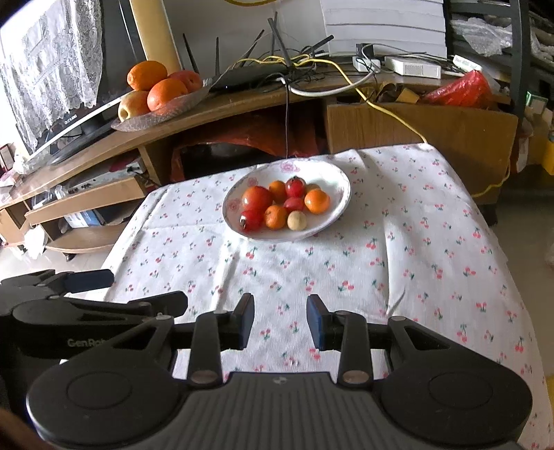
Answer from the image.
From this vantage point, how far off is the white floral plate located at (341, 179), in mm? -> The camera is 359 millimeters from the white floral plate located at (341, 179).
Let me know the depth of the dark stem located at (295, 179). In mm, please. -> Looks like 352 millimeters.
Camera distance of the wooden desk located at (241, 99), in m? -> Approximately 0.435 meters.
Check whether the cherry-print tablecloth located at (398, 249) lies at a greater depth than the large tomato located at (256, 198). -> No
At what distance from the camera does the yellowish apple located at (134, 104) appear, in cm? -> I'd say 41.6 centimeters.
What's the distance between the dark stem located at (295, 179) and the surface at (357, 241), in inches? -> Around 4.7 inches, point to point.
